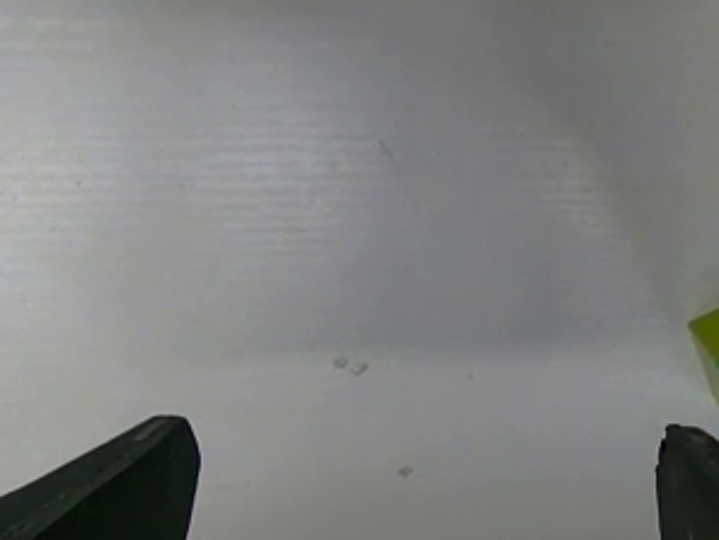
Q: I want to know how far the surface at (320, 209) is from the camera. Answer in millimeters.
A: ~226 mm.
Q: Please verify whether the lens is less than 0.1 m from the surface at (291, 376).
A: No.
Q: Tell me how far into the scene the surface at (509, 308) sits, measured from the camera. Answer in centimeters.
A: ~24.5 cm.
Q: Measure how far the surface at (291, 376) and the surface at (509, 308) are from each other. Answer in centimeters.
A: ~5.9 cm.
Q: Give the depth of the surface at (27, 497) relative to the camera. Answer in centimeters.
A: ~10.9 cm.
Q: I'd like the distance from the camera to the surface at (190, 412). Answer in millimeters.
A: ~250 mm.
